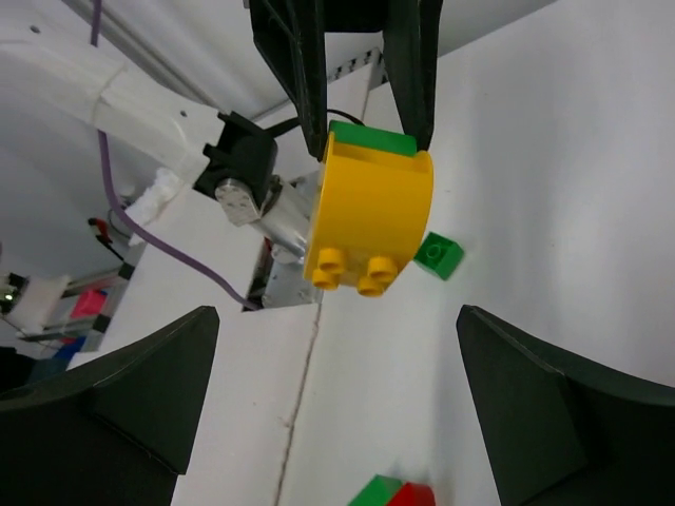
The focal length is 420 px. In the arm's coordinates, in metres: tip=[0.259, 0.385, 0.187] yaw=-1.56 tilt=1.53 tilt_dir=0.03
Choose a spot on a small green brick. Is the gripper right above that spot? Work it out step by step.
Small green brick: pixel (439, 255)
Where the gripper would land: (508, 438)
Error right in the picture ≈ -0.015 m
Error up in the picture ≈ 0.148 m
Picture right, in the arm's axes = (cos(yaw), sin(yaw)) = (cos(-1.56), sin(-1.56)) = (0.011, -1.000)
Picture up, in the arm's axes = (-sin(yaw), cos(yaw)) = (1.000, 0.011)
Move = error right * picture right + error up * picture up = -0.015 * (0.011, -1.000) + 0.148 * (1.000, 0.011) = (0.148, 0.017) m
Goal = tip + move = (0.259, 0.385) + (0.148, 0.017) = (0.407, 0.402) m
Length of the move = sqrt(0.148^2 + 0.017^2) = 0.149 m
Lined up (within 0.02 m)? 0.149 >= 0.02, so no
